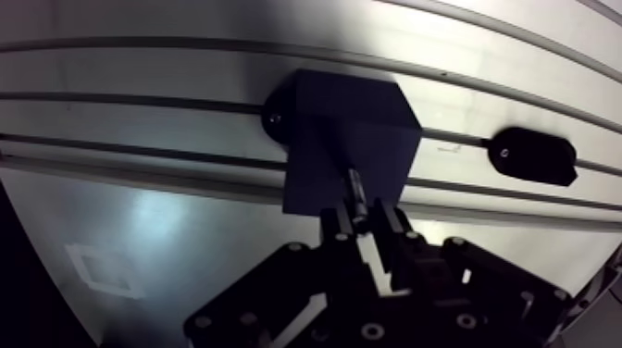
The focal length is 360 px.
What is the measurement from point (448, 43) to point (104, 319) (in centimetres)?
58.2

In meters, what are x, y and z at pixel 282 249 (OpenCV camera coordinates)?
(-0.005, 0.027, 0.130)

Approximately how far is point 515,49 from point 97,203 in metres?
0.399

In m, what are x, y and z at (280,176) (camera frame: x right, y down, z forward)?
(-0.014, -0.001, 0.305)

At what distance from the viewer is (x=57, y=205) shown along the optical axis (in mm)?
321

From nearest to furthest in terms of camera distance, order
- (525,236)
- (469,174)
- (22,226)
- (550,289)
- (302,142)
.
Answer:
(550,289)
(302,142)
(469,174)
(525,236)
(22,226)

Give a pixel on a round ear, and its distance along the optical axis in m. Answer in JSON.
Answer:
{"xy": [272, 118], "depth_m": 0.255}

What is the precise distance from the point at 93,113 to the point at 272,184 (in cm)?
17.2

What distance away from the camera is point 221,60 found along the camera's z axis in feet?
0.792

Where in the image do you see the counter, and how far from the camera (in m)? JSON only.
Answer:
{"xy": [167, 66], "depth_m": 0.243}

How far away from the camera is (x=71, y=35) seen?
0.732 feet

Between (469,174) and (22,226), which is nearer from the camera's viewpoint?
(469,174)

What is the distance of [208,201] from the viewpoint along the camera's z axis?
308 millimetres

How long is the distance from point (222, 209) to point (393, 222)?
19.7 centimetres

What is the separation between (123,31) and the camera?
0.736ft

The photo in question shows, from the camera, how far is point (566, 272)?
0.372 m

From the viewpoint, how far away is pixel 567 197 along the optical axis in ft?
1.011

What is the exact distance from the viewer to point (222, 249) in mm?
348

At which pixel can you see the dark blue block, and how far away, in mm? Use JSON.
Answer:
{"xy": [347, 130], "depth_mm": 195}

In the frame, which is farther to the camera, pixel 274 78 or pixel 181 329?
pixel 181 329
